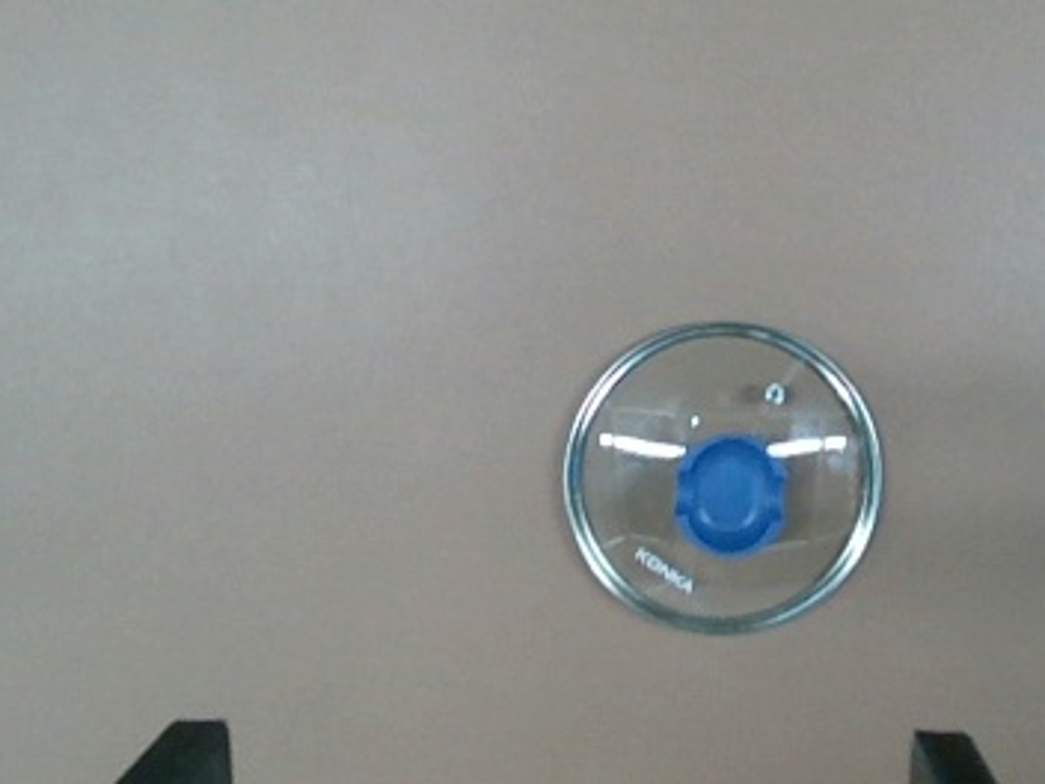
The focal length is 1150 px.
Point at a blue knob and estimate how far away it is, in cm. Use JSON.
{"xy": [731, 485], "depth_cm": 57.1}
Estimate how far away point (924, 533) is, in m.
0.635
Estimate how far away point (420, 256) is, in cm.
61.8
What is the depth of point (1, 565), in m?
0.619
